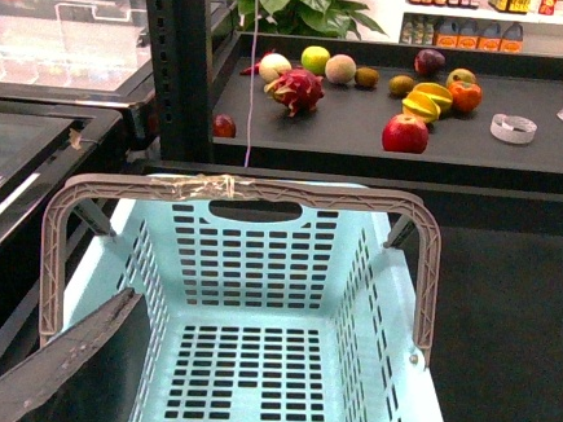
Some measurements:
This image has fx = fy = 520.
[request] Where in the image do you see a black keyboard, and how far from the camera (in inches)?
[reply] No black keyboard in this image
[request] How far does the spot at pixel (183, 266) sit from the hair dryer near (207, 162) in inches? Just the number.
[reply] No hair dryer visible
